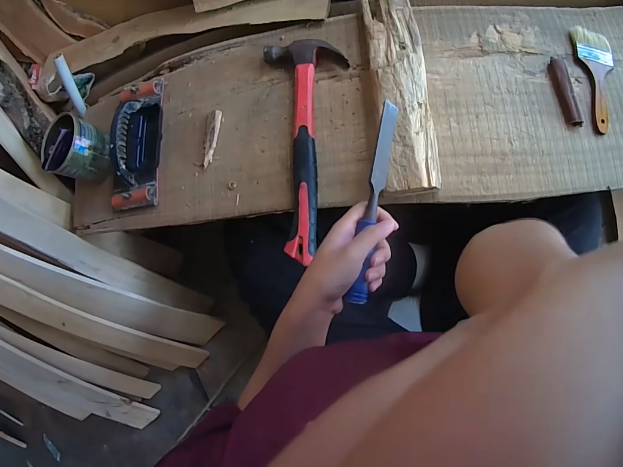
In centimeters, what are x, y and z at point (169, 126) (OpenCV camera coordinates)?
(-24.4, -17.7, 56.9)

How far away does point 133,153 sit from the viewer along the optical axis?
1.804ft

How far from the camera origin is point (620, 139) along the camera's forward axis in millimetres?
399

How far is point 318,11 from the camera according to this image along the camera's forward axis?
513mm

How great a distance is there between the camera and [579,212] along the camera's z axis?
1.563 feet

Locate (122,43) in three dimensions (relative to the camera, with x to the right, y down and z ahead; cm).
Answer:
(-39.0, -36.8, 58.9)

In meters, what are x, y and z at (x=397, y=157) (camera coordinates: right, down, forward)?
(0.104, -0.094, 0.438)

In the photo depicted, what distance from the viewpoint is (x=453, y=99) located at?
46.6cm

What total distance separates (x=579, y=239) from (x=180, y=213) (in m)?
0.65

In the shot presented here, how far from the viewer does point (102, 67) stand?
0.68 m

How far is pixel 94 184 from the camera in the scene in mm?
596

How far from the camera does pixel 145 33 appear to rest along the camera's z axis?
1.892 feet

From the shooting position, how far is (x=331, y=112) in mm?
507
